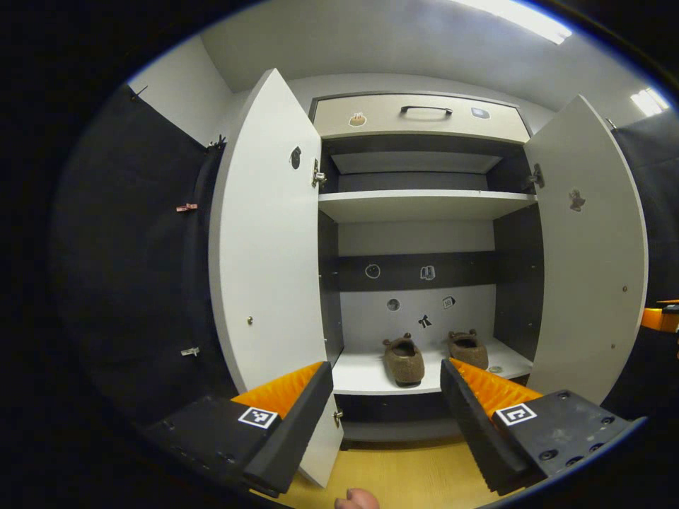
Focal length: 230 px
- camera to the point at (523,242) distance pls
(Unit: centimetres)
- roughly 41.7 cm
- Estimate how far from the lens the point at (294,122) is. (Unit: centimetres)
- roughly 31.2 cm
- Need depth of the point at (395,263) from the camera. (Unit: centimetres)
- roughly 64.7 cm
- What is the distance between the point at (356,403) and the point at (332,288), measured point to point in centimetres?
- roughly 41.7 cm
